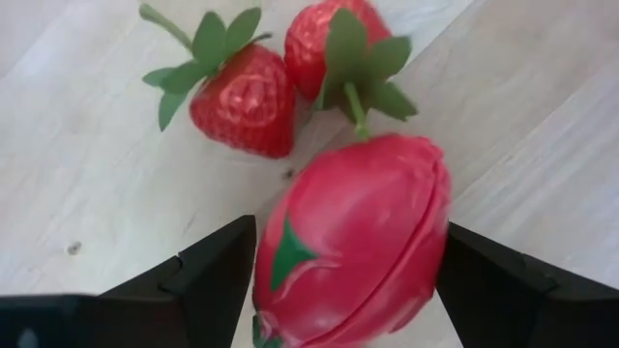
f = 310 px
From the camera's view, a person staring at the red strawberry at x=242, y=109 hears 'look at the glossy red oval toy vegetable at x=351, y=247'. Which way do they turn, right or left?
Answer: right
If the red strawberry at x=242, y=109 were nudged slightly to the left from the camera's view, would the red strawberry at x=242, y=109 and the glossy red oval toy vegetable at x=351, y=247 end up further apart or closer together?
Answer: further apart
